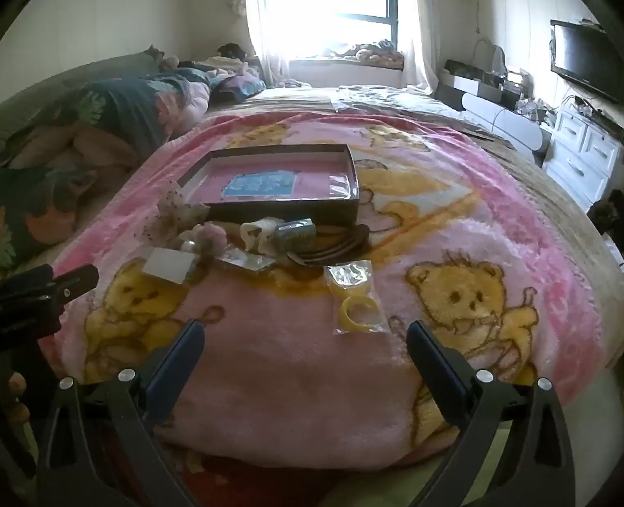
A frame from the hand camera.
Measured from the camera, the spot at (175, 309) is 23.0 cm away.
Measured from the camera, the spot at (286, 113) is 75.3 cm away.
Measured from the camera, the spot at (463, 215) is 35.5 cm away.
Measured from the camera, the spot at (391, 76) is 225.5 cm away.
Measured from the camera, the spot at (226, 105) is 113.7 cm away.
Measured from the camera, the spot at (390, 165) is 48.3 cm away.
